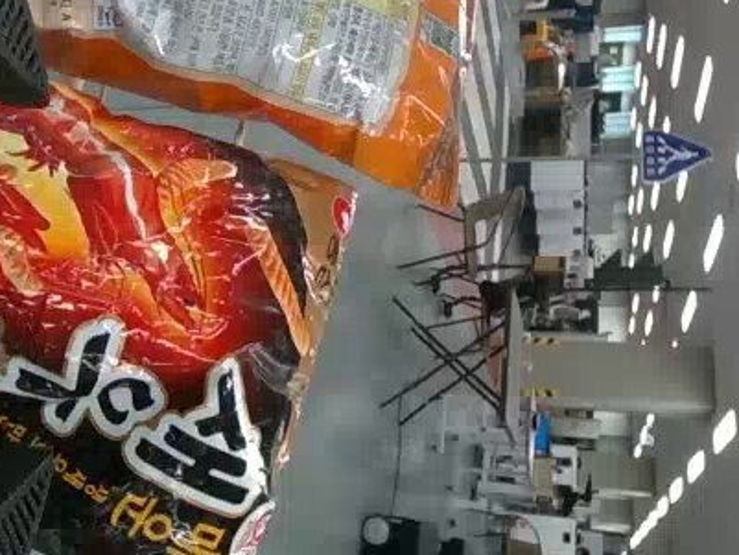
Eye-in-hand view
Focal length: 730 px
The additional distance from the camera to the spot at pixel (271, 172), beyond the spot at pixel (153, 216), is 3.8 centimeters.
The additional distance from the camera to the spot at pixel (277, 50), beyond the spicy shrimp crackers at (89, 244), is 5.4 centimeters.
In this image, the depth of the spot at pixel (63, 231) is roughly 19.8 centimeters.
The distance from the camera to the spot at pixel (225, 463) is 21.8 centimeters.
From the spot at pixel (153, 216) to the spicy shrimp crackers at (89, 244) it is 2.3 centimeters.
The spot at pixel (258, 292) has a depth from the camera of 23.2 centimeters.
Seen from the camera, the spot at pixel (192, 402) lies at a depth of 21.1 centimeters.
